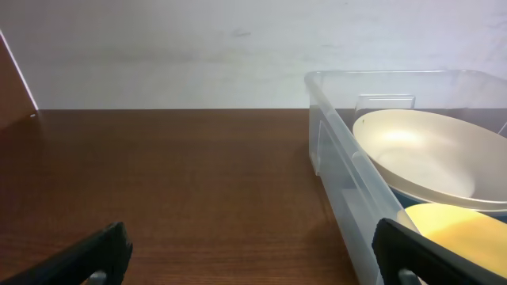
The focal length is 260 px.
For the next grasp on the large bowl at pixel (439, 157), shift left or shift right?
right
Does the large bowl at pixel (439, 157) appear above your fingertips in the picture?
yes
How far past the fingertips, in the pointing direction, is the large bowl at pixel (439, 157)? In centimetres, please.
26.0
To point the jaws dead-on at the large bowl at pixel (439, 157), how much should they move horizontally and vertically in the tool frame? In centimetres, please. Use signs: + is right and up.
(27.4, -11.2)
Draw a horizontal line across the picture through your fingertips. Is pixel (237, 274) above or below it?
below
